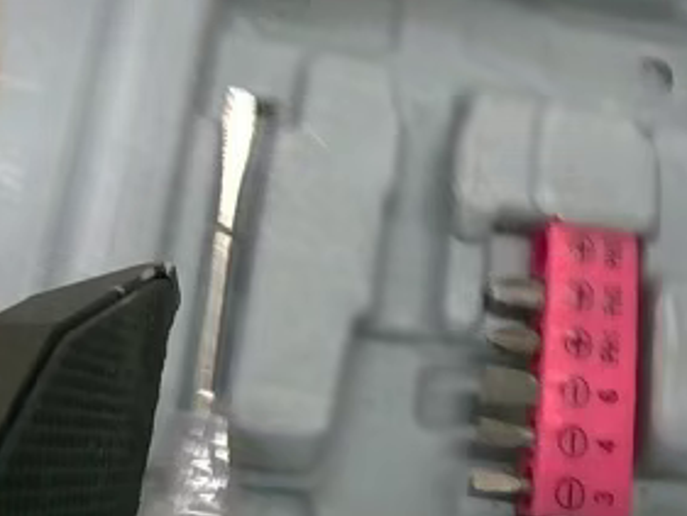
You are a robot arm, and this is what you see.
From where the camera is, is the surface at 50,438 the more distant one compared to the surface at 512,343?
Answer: no
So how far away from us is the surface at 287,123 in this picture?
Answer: 16.2 cm
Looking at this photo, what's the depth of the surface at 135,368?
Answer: 9.4 cm
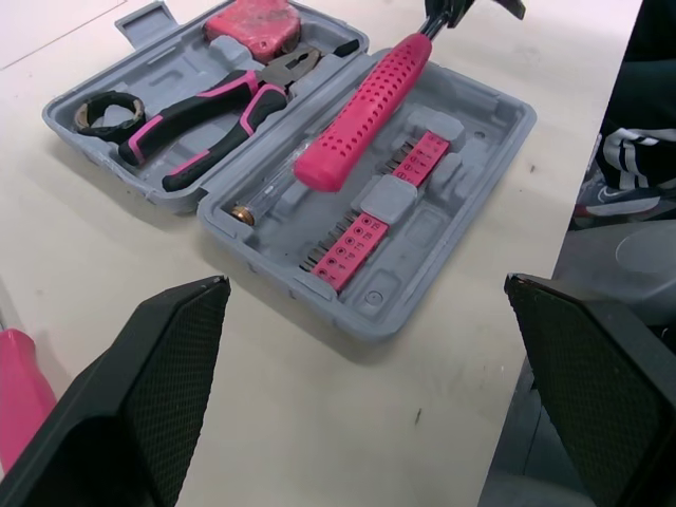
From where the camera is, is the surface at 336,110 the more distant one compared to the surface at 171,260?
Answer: yes
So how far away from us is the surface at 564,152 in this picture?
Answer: 27.6 cm
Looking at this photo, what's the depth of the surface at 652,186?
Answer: 94.5 cm
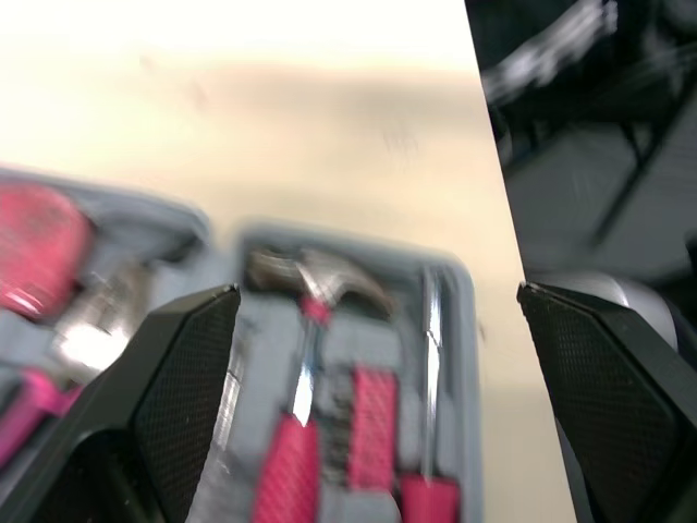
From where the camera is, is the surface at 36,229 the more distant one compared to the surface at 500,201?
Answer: no
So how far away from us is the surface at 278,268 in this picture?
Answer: 20.0 cm
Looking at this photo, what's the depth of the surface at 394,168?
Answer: 26.9 cm
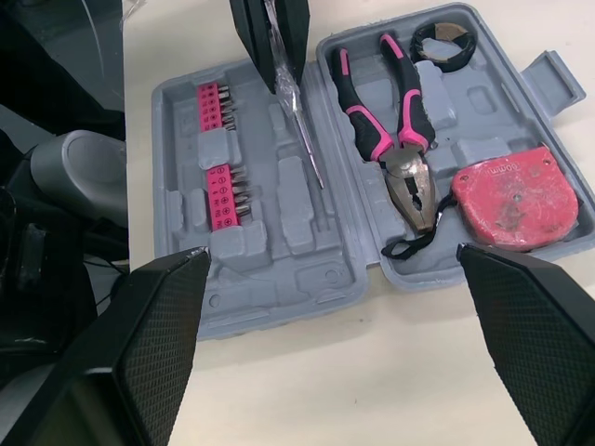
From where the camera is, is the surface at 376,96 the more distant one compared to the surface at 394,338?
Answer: yes
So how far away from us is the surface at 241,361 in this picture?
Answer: 20.7 cm
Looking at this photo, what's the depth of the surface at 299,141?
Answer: 24.8 cm
